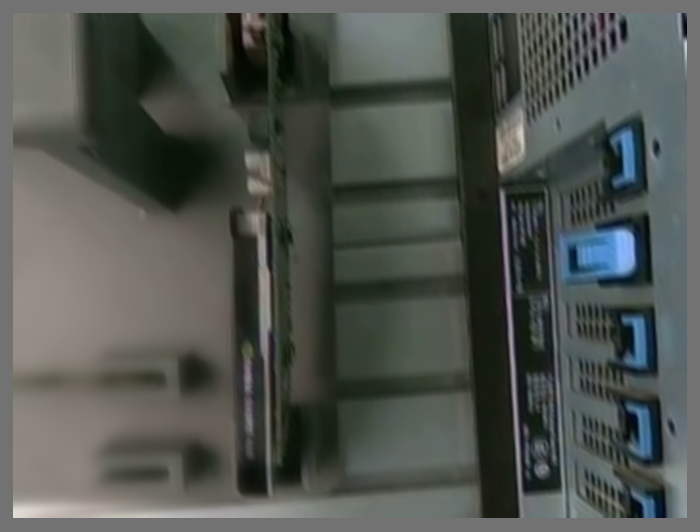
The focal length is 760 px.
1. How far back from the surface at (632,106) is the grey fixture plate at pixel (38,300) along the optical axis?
13.3 cm
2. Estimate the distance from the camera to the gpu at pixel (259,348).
23.6 cm
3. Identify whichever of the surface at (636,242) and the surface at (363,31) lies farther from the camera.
the surface at (363,31)
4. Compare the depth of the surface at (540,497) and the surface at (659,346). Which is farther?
the surface at (540,497)
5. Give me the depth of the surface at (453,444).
31.1 cm
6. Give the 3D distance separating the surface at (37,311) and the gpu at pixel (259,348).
12.2 cm
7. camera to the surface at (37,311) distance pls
30.6 cm
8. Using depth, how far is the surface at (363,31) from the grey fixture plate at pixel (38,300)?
17.1 cm
